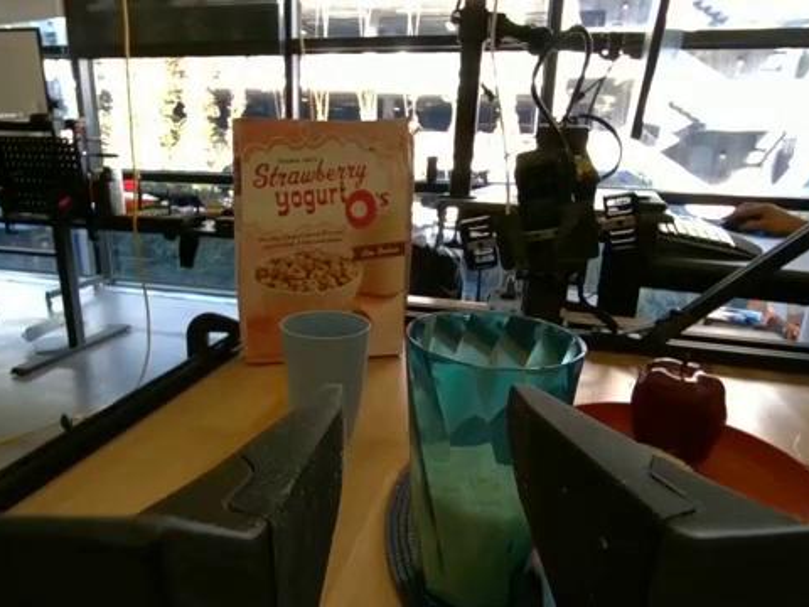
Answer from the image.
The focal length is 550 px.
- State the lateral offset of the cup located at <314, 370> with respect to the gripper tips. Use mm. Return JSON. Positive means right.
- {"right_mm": -60}
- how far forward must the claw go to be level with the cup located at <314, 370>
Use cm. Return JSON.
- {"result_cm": 30.5}
